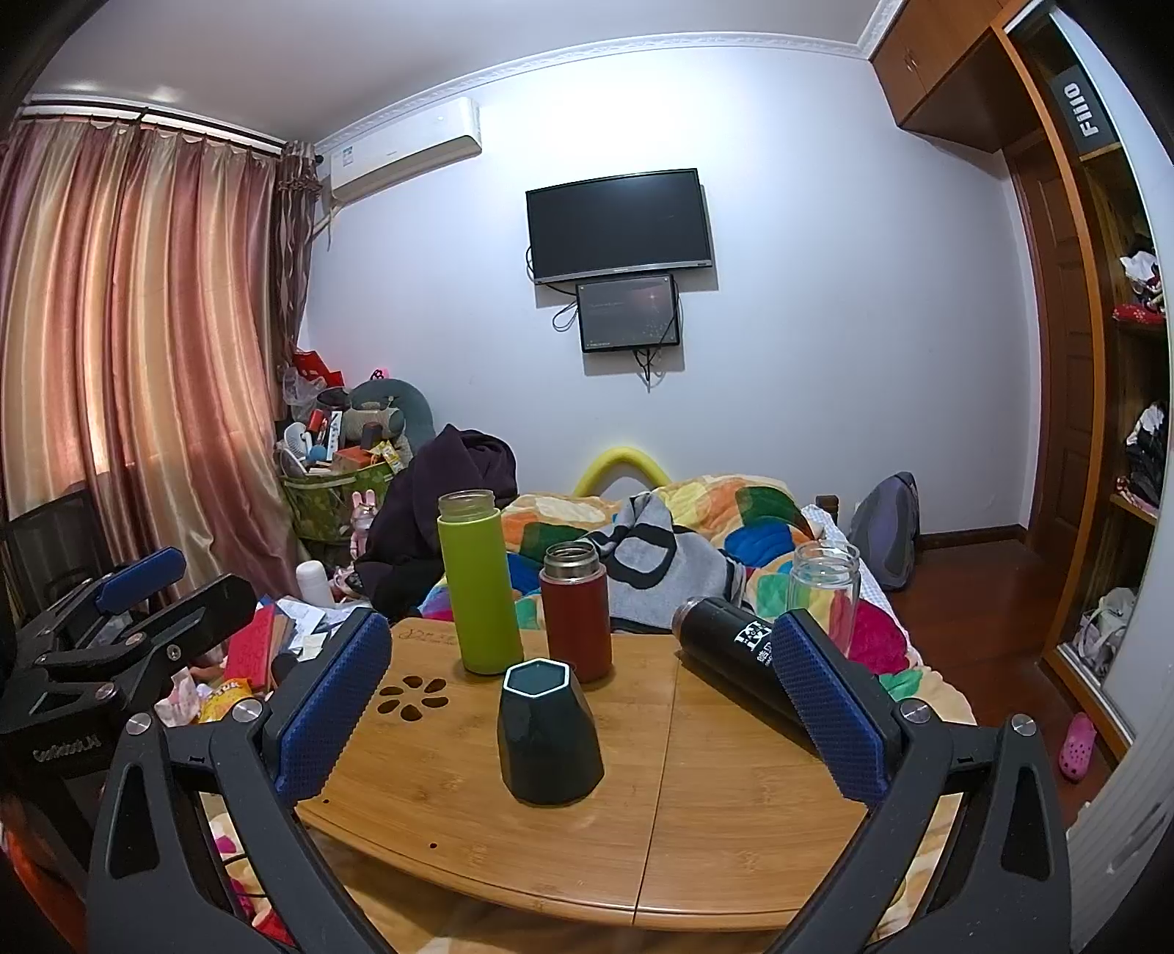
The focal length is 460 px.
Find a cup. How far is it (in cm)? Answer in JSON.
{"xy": [549, 734], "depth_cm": 25.0}
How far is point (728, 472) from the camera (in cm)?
185.6
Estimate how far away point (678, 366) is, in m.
1.788
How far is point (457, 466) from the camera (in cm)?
115.4
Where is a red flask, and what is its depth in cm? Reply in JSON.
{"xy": [577, 613], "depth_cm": 38.5}
